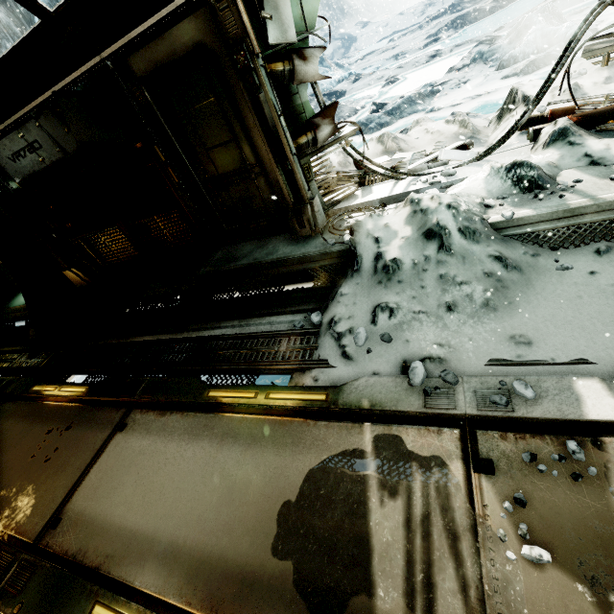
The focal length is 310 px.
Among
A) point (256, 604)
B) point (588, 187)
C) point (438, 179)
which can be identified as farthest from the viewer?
point (438, 179)

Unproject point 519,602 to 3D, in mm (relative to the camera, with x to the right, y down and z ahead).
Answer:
(1047, 1458, 1513)

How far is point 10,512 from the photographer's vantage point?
3.15 meters

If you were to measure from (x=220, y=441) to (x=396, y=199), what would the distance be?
12.1 ft

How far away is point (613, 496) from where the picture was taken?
1668 mm

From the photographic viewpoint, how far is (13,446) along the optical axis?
3.96 m

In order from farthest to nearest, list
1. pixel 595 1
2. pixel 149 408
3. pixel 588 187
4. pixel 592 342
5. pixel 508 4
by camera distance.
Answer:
1. pixel 508 4
2. pixel 595 1
3. pixel 149 408
4. pixel 588 187
5. pixel 592 342

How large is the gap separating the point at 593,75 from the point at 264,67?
556cm

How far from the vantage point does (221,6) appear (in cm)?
308

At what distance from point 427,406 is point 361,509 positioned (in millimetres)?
874

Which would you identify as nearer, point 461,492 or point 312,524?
point 461,492

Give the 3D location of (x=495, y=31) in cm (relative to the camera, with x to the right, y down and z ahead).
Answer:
(1098, -1606, 1788)

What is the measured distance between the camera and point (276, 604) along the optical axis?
184 cm

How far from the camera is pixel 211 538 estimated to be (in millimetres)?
2256

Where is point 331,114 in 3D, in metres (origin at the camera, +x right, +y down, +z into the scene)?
(0.34, -2.64, 4.21)

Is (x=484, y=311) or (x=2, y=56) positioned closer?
(x=484, y=311)

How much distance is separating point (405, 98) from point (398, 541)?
560 inches

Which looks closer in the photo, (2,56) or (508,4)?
(2,56)

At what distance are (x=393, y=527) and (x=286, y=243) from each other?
11.6ft

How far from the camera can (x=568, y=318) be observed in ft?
8.10

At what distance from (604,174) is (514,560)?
3498 millimetres

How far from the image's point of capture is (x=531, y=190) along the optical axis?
322 centimetres

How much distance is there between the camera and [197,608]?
197 cm
